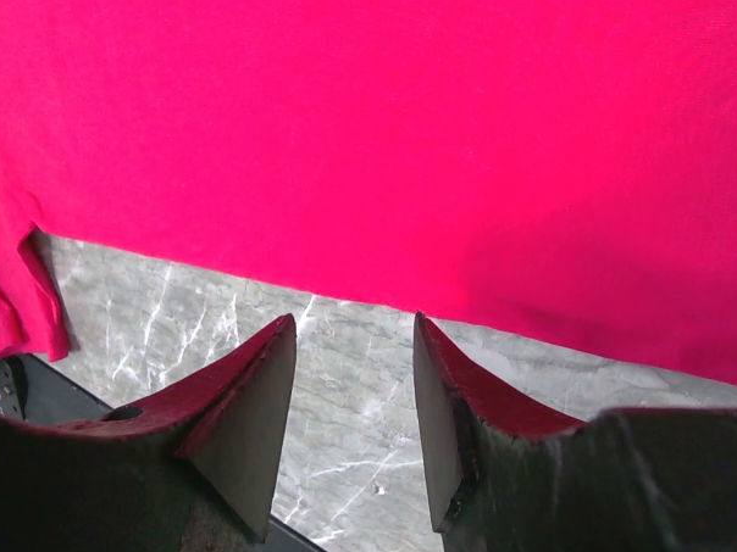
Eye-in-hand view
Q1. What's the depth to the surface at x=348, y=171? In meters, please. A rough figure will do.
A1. Maybe 0.18m.

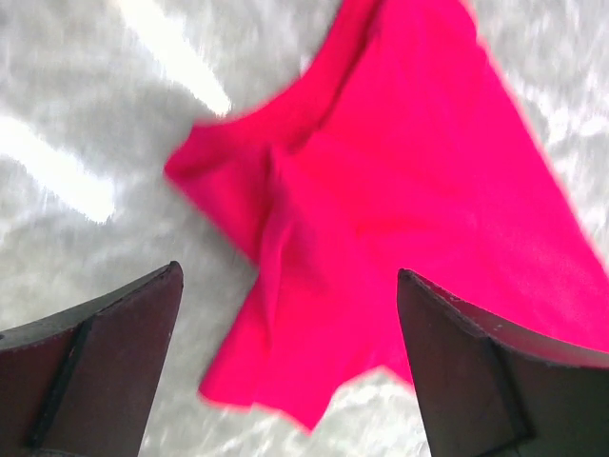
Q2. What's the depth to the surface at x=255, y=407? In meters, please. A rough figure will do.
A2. Maybe 0.32m.

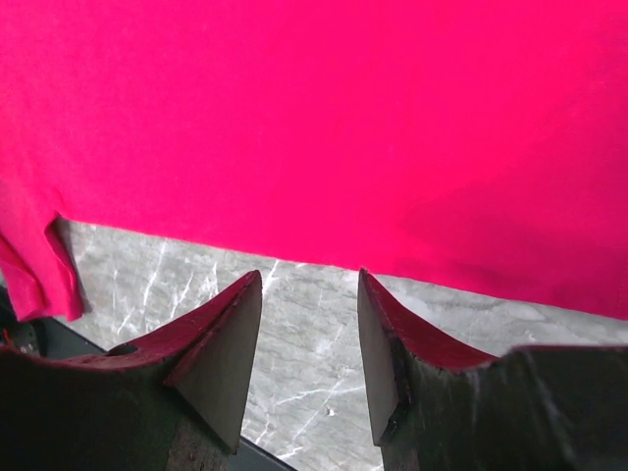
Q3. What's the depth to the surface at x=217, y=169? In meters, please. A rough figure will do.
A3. Maybe 0.23m.

